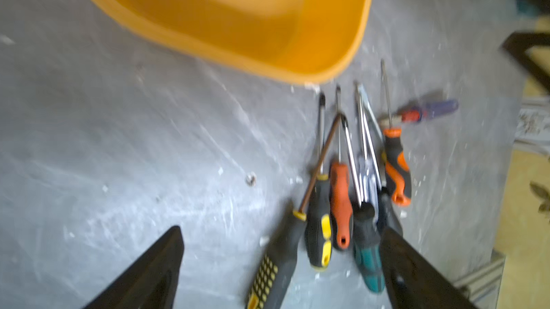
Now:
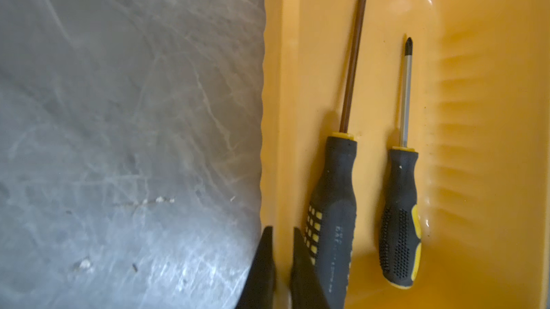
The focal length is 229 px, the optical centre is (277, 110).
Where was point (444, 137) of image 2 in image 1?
out of view
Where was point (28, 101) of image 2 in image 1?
out of view
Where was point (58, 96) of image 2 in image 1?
out of view
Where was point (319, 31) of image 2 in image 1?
out of view
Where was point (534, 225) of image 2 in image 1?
out of view
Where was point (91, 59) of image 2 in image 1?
out of view
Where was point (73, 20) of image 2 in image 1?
out of view
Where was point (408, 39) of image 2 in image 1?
out of view
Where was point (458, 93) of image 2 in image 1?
out of view
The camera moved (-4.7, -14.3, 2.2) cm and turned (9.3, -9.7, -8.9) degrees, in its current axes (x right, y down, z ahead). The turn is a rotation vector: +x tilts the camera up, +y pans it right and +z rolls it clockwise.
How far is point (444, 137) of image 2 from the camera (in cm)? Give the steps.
Match in image 1: out of view, so can't triangulate
Estimated depth ≈ 17.8 cm
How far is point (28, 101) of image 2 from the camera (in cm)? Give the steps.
Match in image 1: out of view, so can't triangulate
Estimated depth ≈ 10.4 cm
